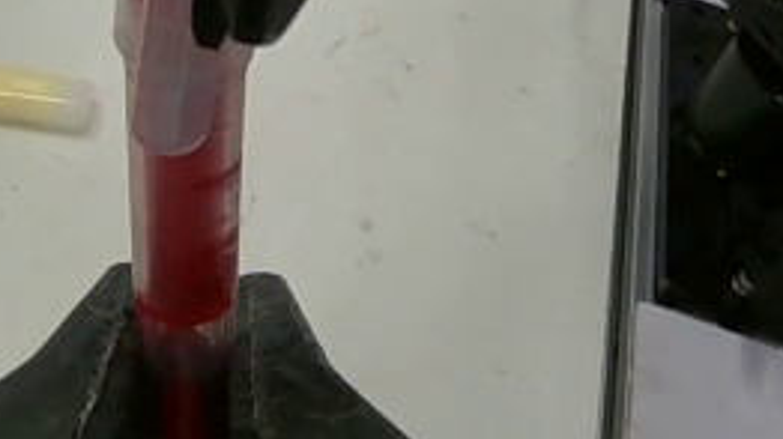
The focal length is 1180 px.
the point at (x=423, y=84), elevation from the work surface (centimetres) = 0.0
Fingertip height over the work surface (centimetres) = 25.8
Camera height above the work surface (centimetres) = 38.3
